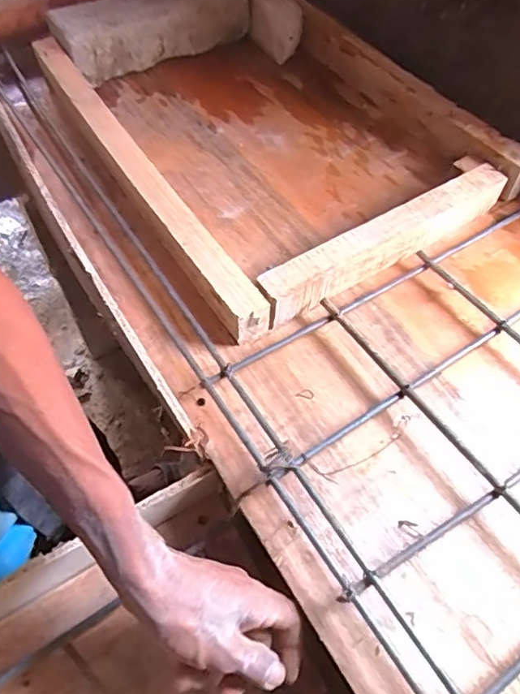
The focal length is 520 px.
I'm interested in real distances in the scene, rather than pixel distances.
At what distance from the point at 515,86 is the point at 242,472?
0.630 meters

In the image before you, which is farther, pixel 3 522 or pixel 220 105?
pixel 220 105

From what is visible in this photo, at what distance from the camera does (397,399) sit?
19.18 inches

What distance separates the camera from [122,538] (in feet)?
1.161

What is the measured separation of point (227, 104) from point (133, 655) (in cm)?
68.2

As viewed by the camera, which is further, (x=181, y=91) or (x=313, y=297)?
(x=181, y=91)

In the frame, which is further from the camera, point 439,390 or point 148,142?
point 148,142

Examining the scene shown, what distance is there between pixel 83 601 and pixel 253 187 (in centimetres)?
48.0

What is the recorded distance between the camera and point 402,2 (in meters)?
0.790

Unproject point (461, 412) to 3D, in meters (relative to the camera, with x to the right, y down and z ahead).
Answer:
(0.190, 0.060, 0.497)

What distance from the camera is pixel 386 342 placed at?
53.5 centimetres

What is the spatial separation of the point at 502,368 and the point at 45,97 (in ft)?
2.301

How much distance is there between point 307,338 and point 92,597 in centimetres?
30.5

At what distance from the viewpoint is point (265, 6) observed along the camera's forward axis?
30.83 inches

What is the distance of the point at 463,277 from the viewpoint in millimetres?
586

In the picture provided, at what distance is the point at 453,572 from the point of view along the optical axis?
42.8 centimetres

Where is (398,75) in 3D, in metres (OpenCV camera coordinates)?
(0.201, -0.392, 0.721)

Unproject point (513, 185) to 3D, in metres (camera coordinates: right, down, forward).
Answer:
(0.316, -0.202, 0.634)

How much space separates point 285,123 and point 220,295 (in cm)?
36.9

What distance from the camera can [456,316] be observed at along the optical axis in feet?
1.813

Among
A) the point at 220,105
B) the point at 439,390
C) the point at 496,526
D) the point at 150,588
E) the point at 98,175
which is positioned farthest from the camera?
the point at 220,105

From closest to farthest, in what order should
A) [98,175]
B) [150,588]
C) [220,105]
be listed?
[150,588] → [98,175] → [220,105]

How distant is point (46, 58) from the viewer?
27.62 inches
